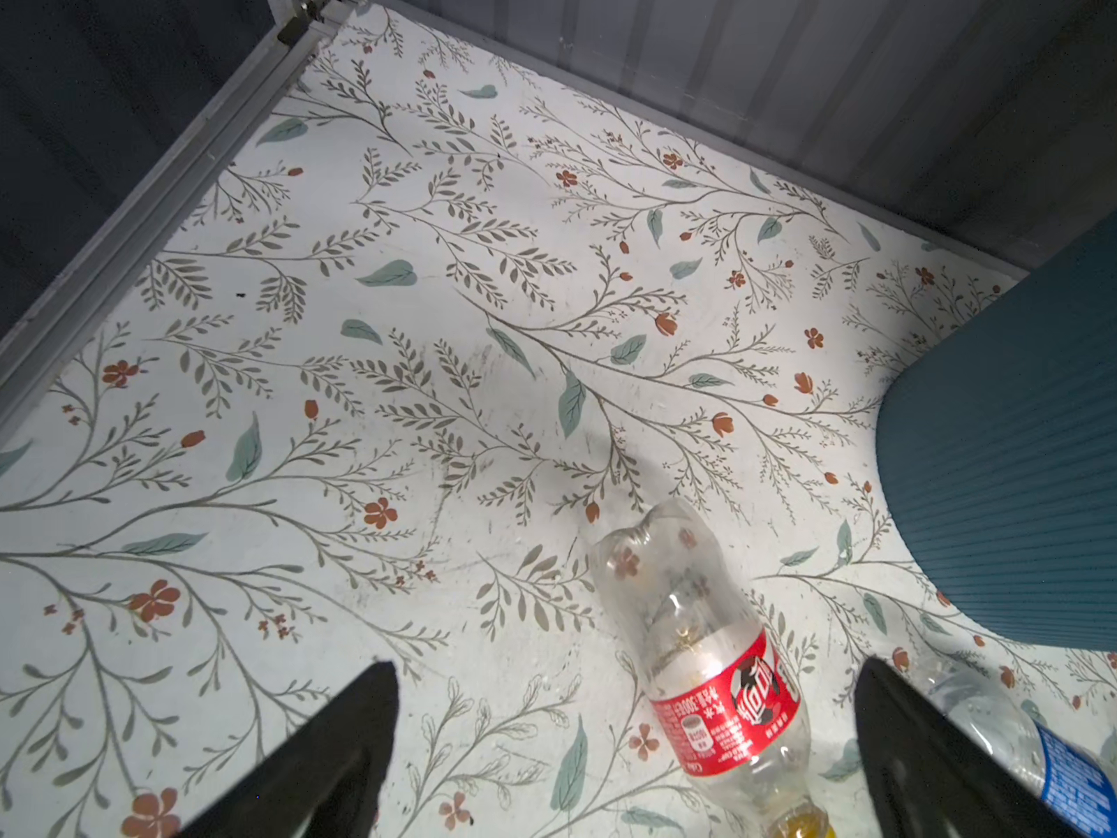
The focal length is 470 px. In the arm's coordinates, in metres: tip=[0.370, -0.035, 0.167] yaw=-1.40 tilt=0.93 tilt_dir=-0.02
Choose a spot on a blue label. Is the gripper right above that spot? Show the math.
Blue label: at (1077, 792)
Spot straight below the gripper: (543, 671)
Error right in the image ~ 0.237 m
Error up in the image ~ -0.048 m
Image right, in the arm's axes = (cos(yaw), sin(yaw)) = (cos(-1.40), sin(-1.40)) = (0.170, -0.985)
Image up, in the arm's axes = (-sin(yaw), cos(yaw)) = (0.985, 0.170)
Move = error right * image right + error up * image up = 0.237 * (0.170, -0.985) + (-0.048) * (0.985, 0.170) = (-0.007, -0.242) m
New position = tip + move = (0.370, -0.035) + (-0.007, -0.242) = (0.363, -0.277) m
Length of the move = sqrt((-0.007)**2 + (-0.242)**2) = 0.242 m
Lined up (within 0.02 m)? 0.242 >= 0.02, so no
